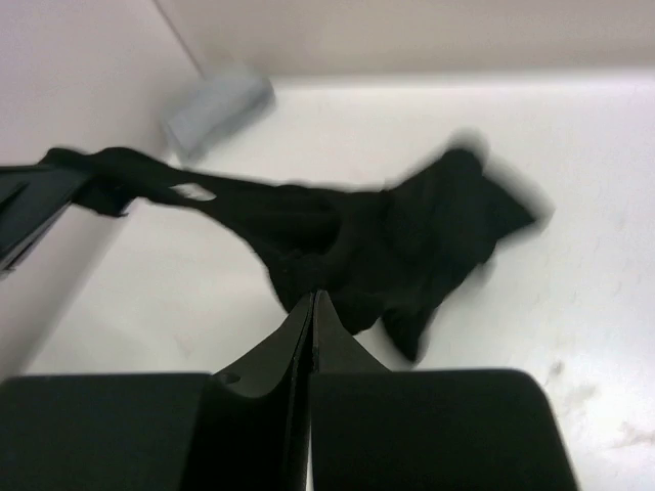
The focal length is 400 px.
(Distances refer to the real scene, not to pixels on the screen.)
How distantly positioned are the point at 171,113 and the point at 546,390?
690 millimetres

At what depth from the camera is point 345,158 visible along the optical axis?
1.771 feet

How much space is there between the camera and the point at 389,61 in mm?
598

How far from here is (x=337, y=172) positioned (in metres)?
0.533

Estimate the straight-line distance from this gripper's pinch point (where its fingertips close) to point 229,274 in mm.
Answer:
381

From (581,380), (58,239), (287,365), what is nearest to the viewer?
(287,365)

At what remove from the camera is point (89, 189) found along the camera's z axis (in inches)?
9.33

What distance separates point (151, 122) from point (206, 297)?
41.9 centimetres

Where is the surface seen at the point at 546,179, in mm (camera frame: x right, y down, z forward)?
(241, -78, 444)

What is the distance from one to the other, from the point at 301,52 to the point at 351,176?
285 mm

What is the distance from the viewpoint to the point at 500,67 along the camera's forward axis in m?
0.533

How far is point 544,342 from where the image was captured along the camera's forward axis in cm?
37.4

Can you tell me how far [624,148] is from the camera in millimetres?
434

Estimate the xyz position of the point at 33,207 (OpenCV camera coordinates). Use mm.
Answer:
(-168, -24, 226)

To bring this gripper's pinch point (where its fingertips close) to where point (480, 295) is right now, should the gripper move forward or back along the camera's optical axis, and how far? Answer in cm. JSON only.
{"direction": "forward", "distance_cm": 26.1}

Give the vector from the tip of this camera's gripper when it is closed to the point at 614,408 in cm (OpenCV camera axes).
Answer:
(24.6, 11.6, 18.7)

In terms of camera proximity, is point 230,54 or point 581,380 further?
point 230,54

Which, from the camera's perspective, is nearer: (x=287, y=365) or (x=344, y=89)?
(x=287, y=365)

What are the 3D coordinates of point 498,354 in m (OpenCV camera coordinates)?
(0.161, 0.100, 0.380)

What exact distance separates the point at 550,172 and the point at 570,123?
2.91 inches

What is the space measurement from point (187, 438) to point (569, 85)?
0.593m

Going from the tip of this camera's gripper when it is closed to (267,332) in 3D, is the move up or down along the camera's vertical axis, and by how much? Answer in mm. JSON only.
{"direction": "down", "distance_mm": 76}

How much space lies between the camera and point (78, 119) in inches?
28.49

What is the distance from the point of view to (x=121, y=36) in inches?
30.15

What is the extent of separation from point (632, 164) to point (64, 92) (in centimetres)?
84.9

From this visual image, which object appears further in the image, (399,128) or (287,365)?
(399,128)

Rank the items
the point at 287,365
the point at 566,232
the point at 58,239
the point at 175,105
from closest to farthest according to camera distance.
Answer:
the point at 287,365 < the point at 566,232 < the point at 58,239 < the point at 175,105
